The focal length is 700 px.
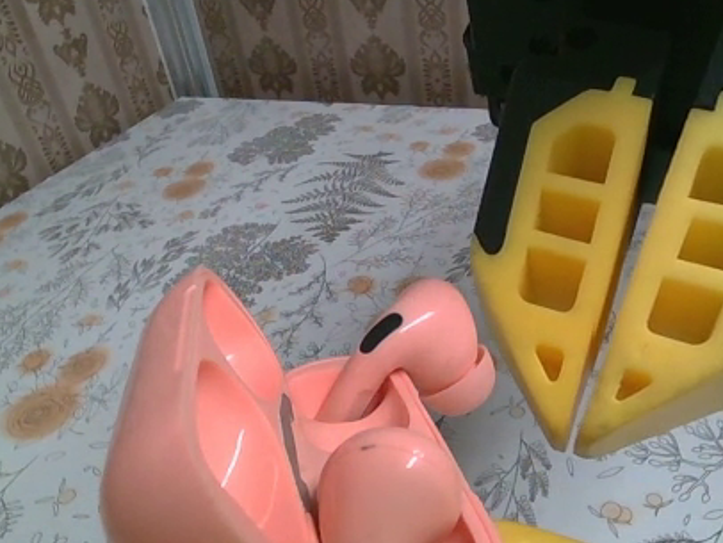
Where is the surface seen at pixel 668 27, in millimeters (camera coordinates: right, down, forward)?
(58, -46, 130)

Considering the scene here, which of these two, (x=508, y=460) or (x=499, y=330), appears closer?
(x=499, y=330)

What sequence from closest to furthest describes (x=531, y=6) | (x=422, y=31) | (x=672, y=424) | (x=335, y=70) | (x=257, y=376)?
(x=257, y=376)
(x=672, y=424)
(x=531, y=6)
(x=422, y=31)
(x=335, y=70)

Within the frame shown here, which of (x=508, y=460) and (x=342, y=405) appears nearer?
(x=342, y=405)

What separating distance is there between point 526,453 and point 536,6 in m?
0.248

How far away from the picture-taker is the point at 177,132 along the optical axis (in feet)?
2.564

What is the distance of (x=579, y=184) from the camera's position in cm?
12.4

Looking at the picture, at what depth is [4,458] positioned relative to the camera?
391 millimetres

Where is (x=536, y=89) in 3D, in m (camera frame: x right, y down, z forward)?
(0.033, -0.034, 0.129)

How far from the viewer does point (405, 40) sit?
0.763 meters

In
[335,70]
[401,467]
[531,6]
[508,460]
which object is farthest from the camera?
[335,70]

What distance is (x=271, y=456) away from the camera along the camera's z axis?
0.244 feet

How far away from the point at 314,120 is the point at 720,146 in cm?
65.7

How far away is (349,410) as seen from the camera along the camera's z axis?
4.12 inches

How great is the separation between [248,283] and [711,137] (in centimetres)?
41.2

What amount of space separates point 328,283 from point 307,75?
436 mm

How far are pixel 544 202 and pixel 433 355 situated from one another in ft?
0.132

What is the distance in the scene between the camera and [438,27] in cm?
73.7

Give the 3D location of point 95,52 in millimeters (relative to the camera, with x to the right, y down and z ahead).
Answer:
(-293, -241, 785)

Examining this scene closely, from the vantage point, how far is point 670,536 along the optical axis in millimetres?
286

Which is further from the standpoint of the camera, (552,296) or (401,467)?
(552,296)

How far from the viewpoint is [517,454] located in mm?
336

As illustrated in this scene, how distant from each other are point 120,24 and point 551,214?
0.798 m
